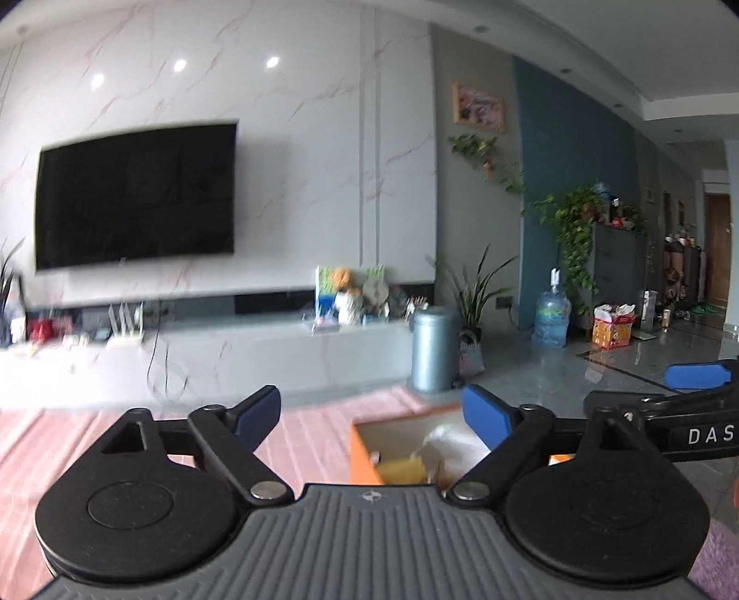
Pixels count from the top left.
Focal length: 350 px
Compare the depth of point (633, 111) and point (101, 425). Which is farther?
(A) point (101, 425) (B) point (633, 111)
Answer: B
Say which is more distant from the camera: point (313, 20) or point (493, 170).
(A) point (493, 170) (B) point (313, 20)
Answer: A
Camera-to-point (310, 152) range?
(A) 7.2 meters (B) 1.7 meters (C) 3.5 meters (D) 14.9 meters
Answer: B
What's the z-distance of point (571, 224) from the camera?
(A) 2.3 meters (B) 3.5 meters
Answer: A
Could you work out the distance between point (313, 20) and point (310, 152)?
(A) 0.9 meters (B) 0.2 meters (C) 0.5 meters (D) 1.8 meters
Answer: A
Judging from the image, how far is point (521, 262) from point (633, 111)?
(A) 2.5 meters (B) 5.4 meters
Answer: A
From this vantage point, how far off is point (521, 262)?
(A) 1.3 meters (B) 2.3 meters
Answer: B
